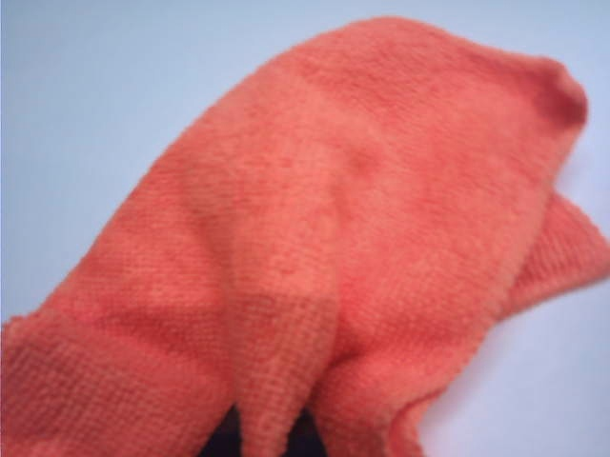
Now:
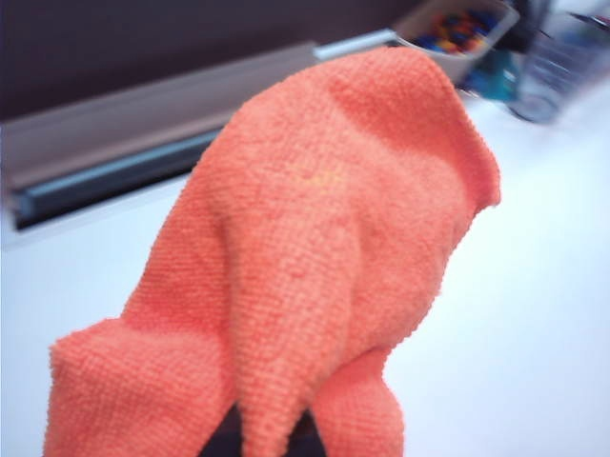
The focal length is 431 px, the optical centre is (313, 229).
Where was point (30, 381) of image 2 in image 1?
out of view
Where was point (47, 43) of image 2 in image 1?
out of view
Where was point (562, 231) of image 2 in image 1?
out of view
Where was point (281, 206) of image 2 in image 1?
moved
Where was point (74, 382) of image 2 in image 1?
moved
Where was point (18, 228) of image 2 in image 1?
out of view
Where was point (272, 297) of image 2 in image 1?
moved
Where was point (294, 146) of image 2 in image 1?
moved
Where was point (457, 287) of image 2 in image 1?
out of view
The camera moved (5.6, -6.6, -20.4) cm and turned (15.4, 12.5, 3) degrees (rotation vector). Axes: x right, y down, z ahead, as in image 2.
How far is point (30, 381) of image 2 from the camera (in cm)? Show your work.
Match in image 1: out of view, so can't triangulate
Estimated depth ≈ 31.0 cm
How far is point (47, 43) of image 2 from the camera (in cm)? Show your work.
Match in image 1: out of view, so can't triangulate
Estimated depth ≈ 40.8 cm
